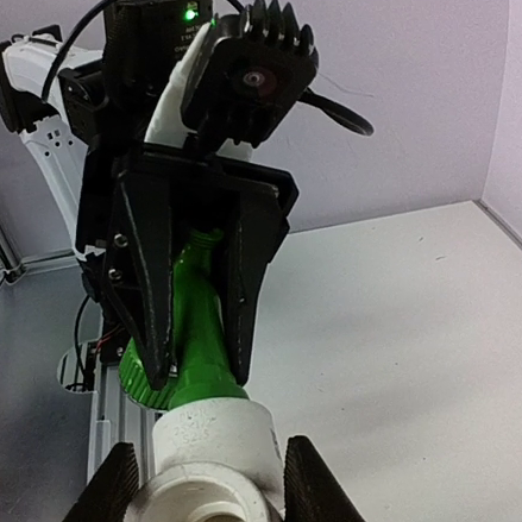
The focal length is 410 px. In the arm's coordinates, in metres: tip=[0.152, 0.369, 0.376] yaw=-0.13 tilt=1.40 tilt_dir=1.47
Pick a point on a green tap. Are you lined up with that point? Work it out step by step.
Green tap: at (197, 321)
Going straight down, the gripper lands at: (222, 458)
Offset right in the picture ≈ -0.009 m
Offset up in the picture ≈ 0.057 m
Picture right, in the arm's axes = (cos(yaw), sin(yaw)) = (cos(-0.13), sin(-0.13)) = (0.992, -0.130)
Picture up, in the arm's axes = (-sin(yaw), cos(yaw)) = (0.130, 0.992)
Move = offset right · picture right + offset up · picture up = -0.009 · (0.992, -0.130) + 0.057 · (0.130, 0.992) = (-0.002, 0.058) m
New position = tip + move = (0.152, 0.369) + (-0.002, 0.058) = (0.150, 0.427) m
Distance to move = √((-0.002)² + 0.058²) = 0.058 m
Lined up (within 0.02 m)? 0.058 ≥ 0.02, so no
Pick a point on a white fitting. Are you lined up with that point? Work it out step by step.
White fitting: at (209, 450)
Going straight down, the gripper lands at: (222, 458)
Offset right in the picture ≈ -0.003 m
Offset up in the picture ≈ 0.003 m
Picture right, in the arm's axes = (cos(yaw), sin(yaw)) = (cos(-0.13), sin(-0.13)) = (0.992, -0.130)
Picture up, in the arm's axes = (-sin(yaw), cos(yaw)) = (0.130, 0.992)
Move = offset right · picture right + offset up · picture up = -0.003 · (0.992, -0.130) + 0.003 · (0.130, 0.992) = (-0.003, 0.003) m
New position = tip + move = (0.152, 0.369) + (-0.003, 0.003) = (0.149, 0.372) m
Distance to move = √((-0.003)² + 0.003²) = 0.004 m
Lined up (within 0.02 m)? 0.004 < 0.02, so yes
